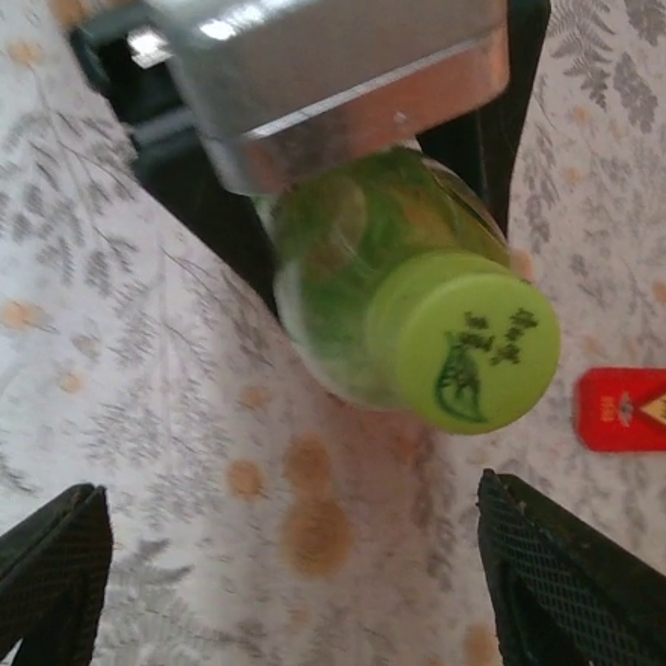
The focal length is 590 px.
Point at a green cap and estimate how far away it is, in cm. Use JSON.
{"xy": [465, 337], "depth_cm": 9.6}
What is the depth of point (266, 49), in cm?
6.5
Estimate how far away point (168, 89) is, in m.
0.129
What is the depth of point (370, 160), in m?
0.137
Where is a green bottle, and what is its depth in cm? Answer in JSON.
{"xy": [408, 314], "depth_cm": 9.5}
